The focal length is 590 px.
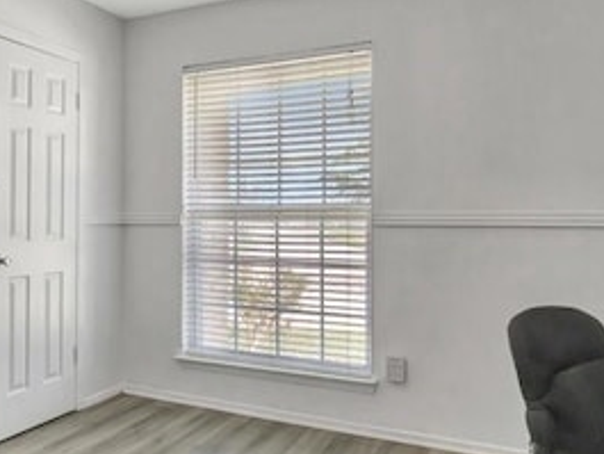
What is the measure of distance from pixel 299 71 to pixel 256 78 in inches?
10.9

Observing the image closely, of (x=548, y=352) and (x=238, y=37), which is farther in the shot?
(x=238, y=37)

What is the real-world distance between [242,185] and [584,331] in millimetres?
2077

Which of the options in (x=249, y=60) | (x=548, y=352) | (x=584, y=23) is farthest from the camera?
(x=249, y=60)

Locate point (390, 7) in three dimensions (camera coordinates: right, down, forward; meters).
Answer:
(0.44, -1.15, 3.21)

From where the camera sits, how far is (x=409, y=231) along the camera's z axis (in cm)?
321

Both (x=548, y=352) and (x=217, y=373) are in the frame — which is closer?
(x=548, y=352)

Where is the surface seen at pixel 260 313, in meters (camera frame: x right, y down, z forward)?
(-0.27, 0.52, 3.54)

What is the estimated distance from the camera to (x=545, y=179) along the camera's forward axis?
2981mm

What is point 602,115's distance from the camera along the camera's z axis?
2.90m

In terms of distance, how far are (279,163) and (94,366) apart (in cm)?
171

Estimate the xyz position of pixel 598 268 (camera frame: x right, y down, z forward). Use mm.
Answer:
(1317, 187, 2920)

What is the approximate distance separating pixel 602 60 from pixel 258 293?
2089 millimetres

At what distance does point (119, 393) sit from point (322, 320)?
1471 mm

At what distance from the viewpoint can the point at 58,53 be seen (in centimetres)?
322

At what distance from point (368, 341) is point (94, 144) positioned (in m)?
2.01

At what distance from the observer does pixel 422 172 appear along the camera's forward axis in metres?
3.18

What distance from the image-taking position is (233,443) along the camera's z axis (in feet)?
10.1

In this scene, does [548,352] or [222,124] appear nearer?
[548,352]

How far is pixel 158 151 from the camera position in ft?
12.2

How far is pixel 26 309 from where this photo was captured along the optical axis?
3.04 metres

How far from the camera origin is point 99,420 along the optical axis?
10.8ft

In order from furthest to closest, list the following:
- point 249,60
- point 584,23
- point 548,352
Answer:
point 249,60, point 584,23, point 548,352
